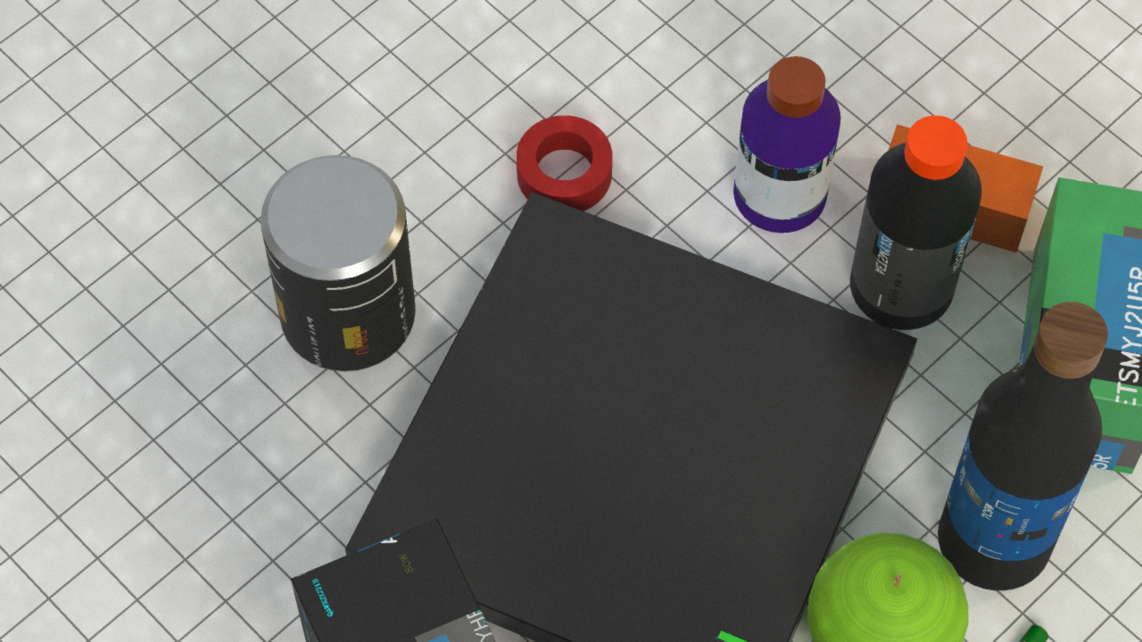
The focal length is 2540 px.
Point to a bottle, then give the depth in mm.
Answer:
[1026,456], 1187 mm

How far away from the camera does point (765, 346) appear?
53.56 inches

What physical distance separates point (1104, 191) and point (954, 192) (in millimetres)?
101

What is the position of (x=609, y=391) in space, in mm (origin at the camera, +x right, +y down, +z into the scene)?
(21, 38, 1347)

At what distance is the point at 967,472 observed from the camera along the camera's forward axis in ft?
4.07

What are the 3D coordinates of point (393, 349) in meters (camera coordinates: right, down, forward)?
(-0.096, 0.016, 1.372)

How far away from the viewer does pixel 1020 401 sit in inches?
46.22

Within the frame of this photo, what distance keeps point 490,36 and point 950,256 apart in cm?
31.8

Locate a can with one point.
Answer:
[340, 262]

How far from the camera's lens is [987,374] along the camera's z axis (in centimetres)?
137.6

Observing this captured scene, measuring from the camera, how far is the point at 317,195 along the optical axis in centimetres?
129.9

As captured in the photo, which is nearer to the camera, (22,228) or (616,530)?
(616,530)

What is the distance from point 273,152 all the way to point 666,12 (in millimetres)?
245

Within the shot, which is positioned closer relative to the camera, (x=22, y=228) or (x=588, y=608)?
(x=588, y=608)

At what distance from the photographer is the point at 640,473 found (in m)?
1.32

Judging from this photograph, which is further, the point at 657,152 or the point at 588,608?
the point at 657,152

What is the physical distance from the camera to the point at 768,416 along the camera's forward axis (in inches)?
52.78

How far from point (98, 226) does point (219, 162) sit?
0.08 m

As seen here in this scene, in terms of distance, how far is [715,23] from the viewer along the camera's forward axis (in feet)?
4.87
